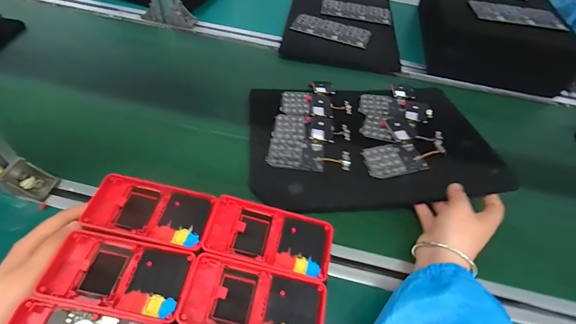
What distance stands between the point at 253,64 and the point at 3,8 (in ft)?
1.823

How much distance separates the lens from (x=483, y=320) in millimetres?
259

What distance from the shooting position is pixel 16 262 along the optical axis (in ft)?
0.902

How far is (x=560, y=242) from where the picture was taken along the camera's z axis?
0.454 meters

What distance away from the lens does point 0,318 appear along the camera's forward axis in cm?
25.2

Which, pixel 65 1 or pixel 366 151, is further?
pixel 65 1

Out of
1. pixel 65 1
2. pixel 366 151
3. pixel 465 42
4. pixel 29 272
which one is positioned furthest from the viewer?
pixel 65 1

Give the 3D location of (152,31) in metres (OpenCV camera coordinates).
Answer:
(-0.297, -0.287, 0.686)

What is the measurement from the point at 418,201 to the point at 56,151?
554mm

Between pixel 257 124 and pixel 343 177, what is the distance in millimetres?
164

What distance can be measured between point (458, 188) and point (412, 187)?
5.4 cm

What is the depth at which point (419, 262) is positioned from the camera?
35.1 cm

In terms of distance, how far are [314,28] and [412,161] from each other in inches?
16.05

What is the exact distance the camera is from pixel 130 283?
0.900 ft

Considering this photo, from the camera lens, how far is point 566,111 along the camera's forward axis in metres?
0.613

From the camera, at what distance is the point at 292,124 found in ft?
1.627

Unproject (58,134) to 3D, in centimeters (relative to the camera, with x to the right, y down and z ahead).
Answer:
(-36.8, -4.4, 49.9)

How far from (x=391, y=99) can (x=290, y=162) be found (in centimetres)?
23.5

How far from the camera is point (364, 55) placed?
651 mm

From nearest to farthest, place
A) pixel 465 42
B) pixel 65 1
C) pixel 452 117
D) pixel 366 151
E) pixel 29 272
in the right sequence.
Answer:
1. pixel 29 272
2. pixel 366 151
3. pixel 452 117
4. pixel 465 42
5. pixel 65 1

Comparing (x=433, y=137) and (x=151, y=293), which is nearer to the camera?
(x=151, y=293)

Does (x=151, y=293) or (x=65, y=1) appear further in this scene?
(x=65, y=1)

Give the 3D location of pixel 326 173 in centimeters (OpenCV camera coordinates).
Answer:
(5.3, 1.6, 44.2)
